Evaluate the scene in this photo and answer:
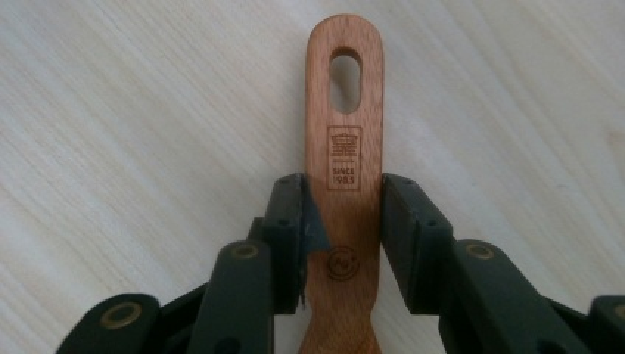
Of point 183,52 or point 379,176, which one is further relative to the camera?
point 183,52

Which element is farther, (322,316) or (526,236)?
(526,236)

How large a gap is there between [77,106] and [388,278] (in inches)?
5.31

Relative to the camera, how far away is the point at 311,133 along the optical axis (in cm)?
9.3

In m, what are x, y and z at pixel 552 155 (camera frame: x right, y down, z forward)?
(0.098, -0.009, 0.130)

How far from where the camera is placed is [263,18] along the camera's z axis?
0.122 meters

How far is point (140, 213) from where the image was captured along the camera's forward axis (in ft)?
0.404

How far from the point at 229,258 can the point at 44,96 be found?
0.360 feet

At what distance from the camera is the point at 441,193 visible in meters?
0.129

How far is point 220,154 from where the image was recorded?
124mm

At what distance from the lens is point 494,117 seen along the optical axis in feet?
0.421

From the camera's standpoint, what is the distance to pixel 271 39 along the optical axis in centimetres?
12.3

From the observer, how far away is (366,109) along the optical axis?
3.64 inches

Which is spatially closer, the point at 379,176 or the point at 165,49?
the point at 379,176

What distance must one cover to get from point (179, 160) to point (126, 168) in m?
0.020

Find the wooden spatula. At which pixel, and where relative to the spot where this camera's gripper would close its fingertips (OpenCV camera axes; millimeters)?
[344, 148], offset (0, -15, -20)

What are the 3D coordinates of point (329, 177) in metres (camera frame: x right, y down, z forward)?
(0.005, 0.000, 0.093)

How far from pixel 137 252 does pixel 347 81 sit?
10.2 cm
